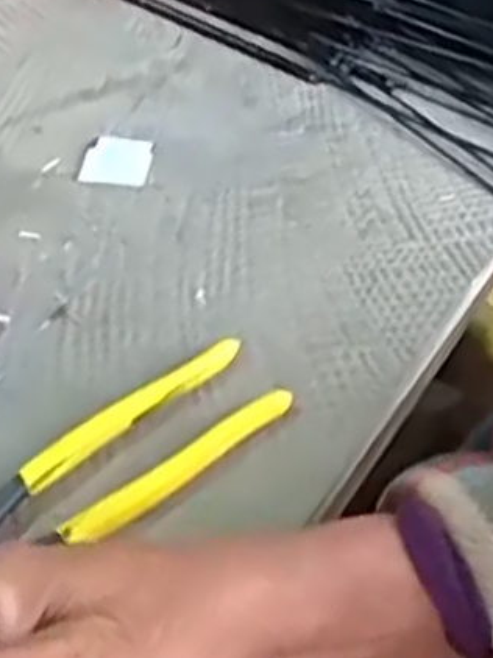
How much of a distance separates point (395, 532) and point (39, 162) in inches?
13.82

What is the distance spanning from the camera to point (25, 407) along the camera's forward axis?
462 mm

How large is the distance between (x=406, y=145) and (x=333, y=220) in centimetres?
7.3

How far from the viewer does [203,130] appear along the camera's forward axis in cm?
58.2

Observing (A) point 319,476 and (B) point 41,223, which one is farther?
(B) point 41,223

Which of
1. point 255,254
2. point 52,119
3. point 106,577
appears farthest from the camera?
point 52,119

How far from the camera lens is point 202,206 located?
54.2 centimetres

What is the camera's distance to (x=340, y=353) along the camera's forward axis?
47.0 cm

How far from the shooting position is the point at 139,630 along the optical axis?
26.9 centimetres

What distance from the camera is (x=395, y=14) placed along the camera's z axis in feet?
2.012

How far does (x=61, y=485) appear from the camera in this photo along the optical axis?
42.9 centimetres

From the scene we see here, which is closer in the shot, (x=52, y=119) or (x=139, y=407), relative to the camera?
(x=139, y=407)

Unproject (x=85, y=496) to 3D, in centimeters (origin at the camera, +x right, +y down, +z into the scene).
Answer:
(-6.3, 6.5, 42.6)

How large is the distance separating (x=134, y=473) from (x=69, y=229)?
0.161 meters

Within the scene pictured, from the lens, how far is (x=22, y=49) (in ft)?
2.153

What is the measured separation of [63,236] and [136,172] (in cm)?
5.6

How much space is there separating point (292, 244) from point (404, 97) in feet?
0.455

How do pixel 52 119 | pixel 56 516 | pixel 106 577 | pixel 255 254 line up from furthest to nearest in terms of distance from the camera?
1. pixel 52 119
2. pixel 255 254
3. pixel 56 516
4. pixel 106 577

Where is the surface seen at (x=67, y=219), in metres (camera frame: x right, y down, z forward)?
(-0.094, -0.058, 0.545)

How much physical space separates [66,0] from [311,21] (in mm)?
176

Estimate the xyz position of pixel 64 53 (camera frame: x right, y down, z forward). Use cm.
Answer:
(-11.6, -17.5, 64.6)

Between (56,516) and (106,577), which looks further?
(56,516)

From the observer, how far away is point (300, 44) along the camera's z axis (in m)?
0.632
